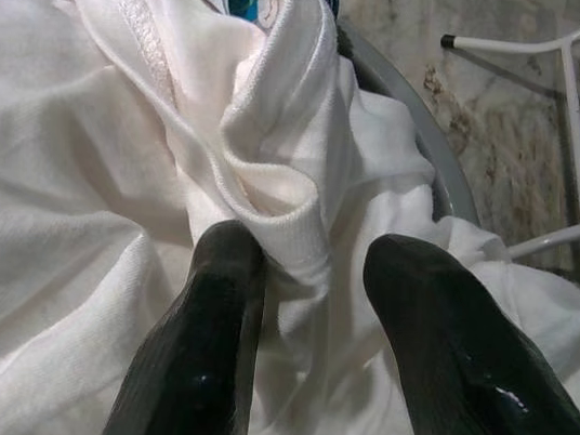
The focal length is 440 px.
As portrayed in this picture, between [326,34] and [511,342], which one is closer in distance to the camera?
[511,342]

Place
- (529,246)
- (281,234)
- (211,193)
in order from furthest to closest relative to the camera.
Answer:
(529,246) > (211,193) > (281,234)

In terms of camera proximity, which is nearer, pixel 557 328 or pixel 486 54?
pixel 557 328

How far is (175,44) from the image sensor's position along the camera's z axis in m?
0.11

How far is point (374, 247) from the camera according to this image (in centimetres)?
9.5

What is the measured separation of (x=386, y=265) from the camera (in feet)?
0.29

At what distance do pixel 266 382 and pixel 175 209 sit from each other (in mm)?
52

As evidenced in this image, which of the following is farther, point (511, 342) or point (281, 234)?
point (281, 234)

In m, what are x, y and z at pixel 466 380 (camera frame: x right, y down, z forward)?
(0.024, 0.022, 0.059)

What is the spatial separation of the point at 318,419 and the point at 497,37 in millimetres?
1043

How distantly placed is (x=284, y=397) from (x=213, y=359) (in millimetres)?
56

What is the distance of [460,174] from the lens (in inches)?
6.79

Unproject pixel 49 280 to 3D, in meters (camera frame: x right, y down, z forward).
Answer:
(-0.054, 0.014, 0.098)

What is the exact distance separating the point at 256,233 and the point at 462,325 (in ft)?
0.13

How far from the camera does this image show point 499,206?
33.03 inches

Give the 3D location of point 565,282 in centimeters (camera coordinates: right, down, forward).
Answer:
(8.1, 1.9, 12.7)

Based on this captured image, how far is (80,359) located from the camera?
9.3 centimetres

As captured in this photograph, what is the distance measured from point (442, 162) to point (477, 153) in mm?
768

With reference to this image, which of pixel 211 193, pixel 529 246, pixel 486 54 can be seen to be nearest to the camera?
pixel 211 193

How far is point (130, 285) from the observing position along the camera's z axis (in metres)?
0.10

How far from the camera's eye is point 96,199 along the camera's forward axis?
0.369 feet

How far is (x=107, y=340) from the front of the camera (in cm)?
9.5

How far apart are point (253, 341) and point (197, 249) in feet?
0.06
